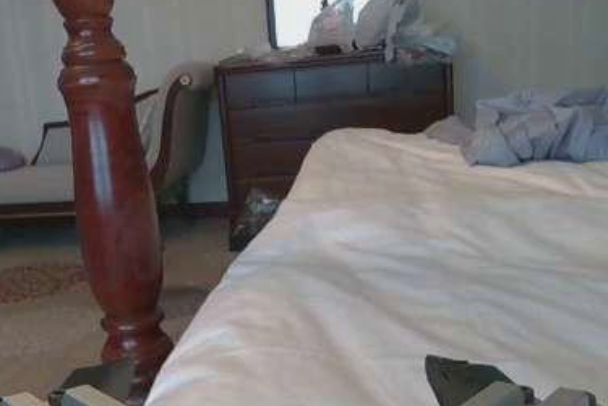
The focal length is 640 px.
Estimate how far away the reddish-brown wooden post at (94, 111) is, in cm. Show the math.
Real span ≈ 7.3 cm
Opposite edges: (68, 115), (133, 106)
Span in the image = sqrt((133 - 68)^2 + (115 - 106)^2) = 66 px
Distance = focal length * real span / span in the image = 640 * 7.3 / 66 = 70.8 cm
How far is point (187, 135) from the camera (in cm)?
327.8
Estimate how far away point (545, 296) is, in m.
0.504
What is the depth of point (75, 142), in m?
0.734
